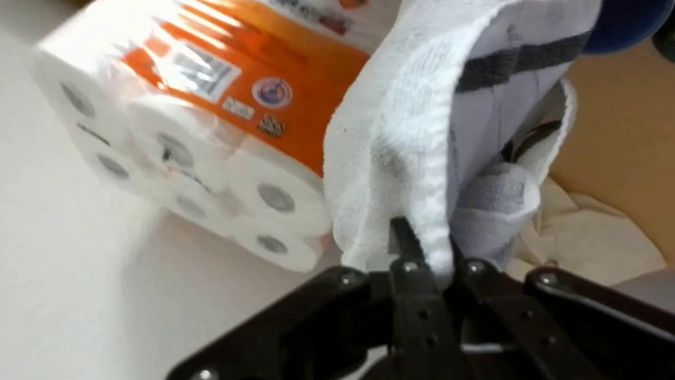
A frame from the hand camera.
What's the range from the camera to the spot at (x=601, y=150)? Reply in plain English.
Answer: Along the camera's viewing axis, the spot at (x=601, y=150) is 56.6 centimetres out.
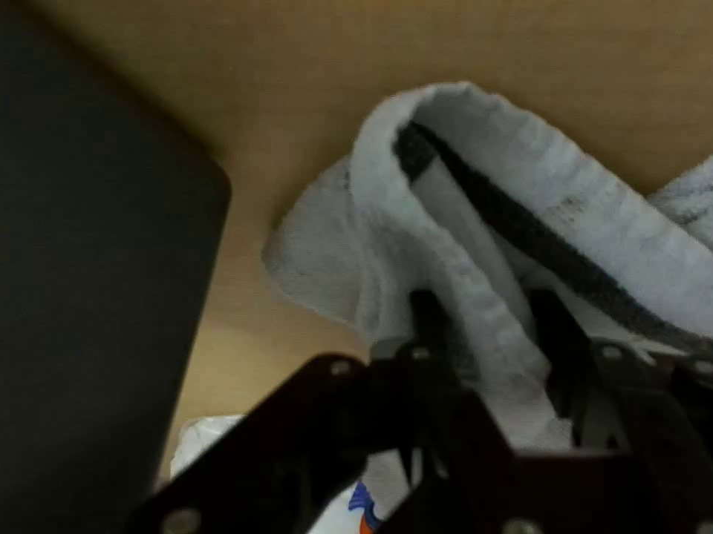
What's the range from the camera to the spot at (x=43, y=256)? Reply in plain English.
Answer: Along the camera's viewing axis, the spot at (x=43, y=256) is 11.4 centimetres out.
